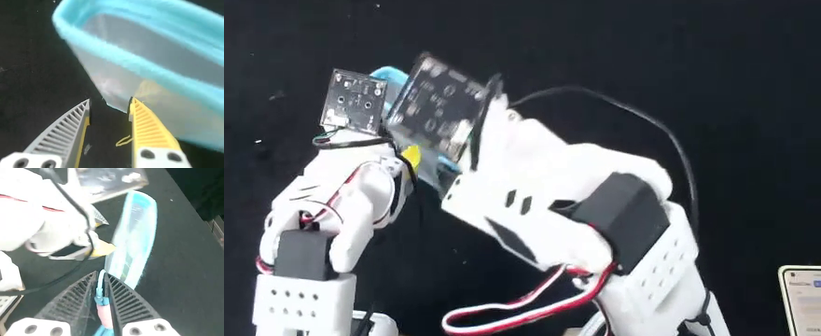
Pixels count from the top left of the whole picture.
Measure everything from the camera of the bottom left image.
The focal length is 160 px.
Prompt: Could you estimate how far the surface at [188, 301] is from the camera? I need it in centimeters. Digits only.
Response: 37.5

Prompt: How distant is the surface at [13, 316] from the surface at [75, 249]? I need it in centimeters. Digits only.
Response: 22.0

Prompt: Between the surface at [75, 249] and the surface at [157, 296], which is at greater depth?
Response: surface at [157, 296]

